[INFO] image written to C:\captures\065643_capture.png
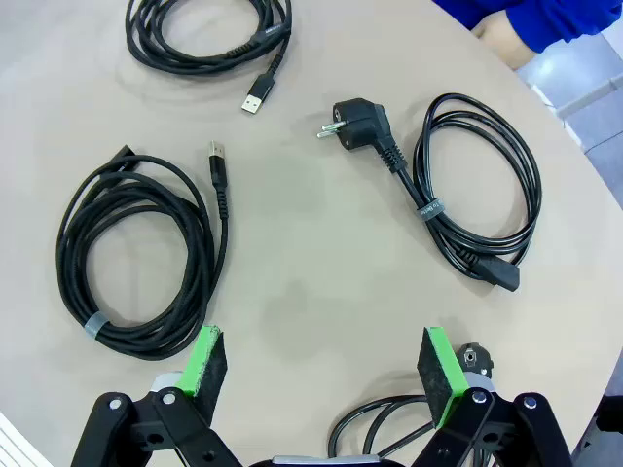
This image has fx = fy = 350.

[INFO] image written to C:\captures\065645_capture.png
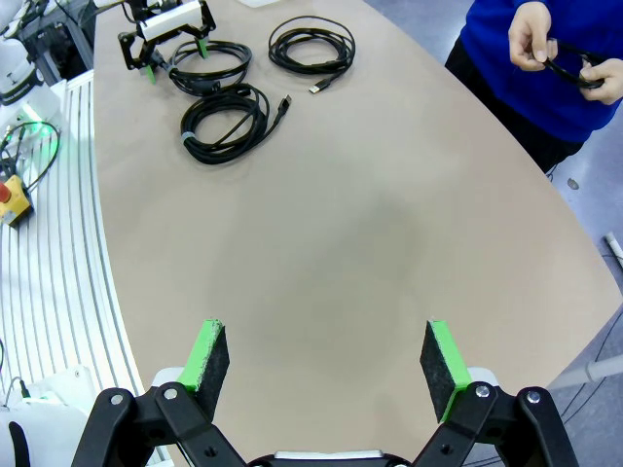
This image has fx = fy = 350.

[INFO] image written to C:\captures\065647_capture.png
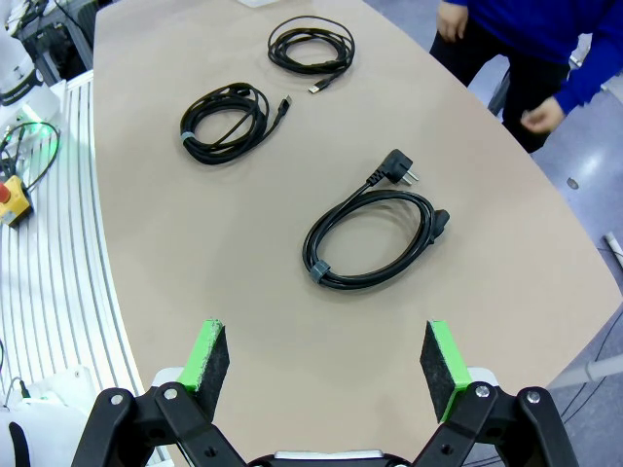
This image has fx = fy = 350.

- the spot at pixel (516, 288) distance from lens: 14 inches
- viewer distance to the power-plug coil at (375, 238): 16 inches
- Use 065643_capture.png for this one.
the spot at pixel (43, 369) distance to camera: 8 inches
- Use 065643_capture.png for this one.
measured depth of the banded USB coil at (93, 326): 8 inches
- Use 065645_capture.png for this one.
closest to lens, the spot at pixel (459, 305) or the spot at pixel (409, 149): the spot at pixel (459, 305)
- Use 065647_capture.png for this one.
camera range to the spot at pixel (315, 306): 14 inches
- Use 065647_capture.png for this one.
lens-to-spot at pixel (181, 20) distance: 25 inches
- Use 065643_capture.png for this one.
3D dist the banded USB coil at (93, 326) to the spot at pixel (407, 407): 10 inches
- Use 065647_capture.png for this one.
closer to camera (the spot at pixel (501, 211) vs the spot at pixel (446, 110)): the spot at pixel (501, 211)
